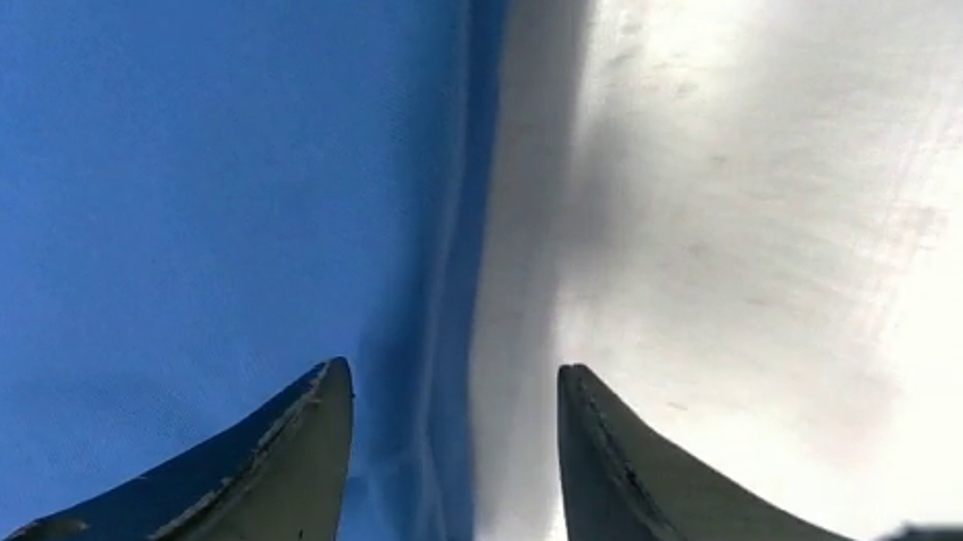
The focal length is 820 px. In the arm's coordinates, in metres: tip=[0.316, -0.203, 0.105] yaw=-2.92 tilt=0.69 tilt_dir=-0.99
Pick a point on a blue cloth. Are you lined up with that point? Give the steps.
Blue cloth: at (164, 38)
Going straight down, the gripper lands at: (556, 276)
Error right in the image ≈ -0.067 m
Error up in the image ≈ 0.062 m
Image right, in the arm's axes = (cos(yaw), sin(yaw)) = (cos(-2.92), sin(-2.92)) = (-0.976, -0.220)
Image up, in the arm's axes = (-sin(yaw), cos(yaw)) = (0.220, -0.976)
Move = error right × image right + error up × image up = -0.067 × (-0.976, -0.220) + 0.062 × (0.220, -0.976) = (0.079, -0.046) m
Target = tip + move = (0.316, -0.203) + (0.079, -0.046) = (0.395, -0.249) m
Distance to move = √(0.079² + (-0.046)²) = 0.091 m
Lined up (within 0.02 m)? 0.091 ≥ 0.02, so no
